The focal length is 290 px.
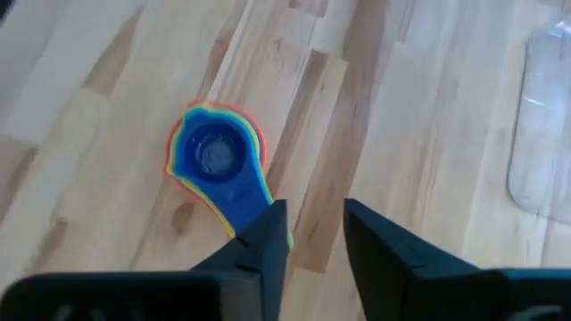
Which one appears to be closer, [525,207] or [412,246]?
[412,246]

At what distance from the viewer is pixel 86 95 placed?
0.977 feet

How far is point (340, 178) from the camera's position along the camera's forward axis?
0.31m

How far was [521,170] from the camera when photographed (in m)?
0.33

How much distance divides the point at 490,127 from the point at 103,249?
1.427ft

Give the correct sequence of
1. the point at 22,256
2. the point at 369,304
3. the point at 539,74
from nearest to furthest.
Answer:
the point at 369,304
the point at 22,256
the point at 539,74

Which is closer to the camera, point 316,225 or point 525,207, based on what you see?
point 316,225

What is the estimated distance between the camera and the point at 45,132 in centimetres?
28.8

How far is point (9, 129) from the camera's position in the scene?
0.28 m

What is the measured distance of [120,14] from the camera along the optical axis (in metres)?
0.32

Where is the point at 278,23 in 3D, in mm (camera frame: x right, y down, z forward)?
(-14, -160, 331)

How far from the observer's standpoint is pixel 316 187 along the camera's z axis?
0.999ft

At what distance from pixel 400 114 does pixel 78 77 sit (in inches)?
13.73

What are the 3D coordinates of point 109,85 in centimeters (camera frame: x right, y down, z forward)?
(-19.1, -8.1, 30.2)

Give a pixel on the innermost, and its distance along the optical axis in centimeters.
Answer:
[214,156], 24.3 centimeters

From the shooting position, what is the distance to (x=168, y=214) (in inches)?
11.28

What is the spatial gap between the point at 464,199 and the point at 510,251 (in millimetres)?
74

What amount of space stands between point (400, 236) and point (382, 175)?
0.25 meters
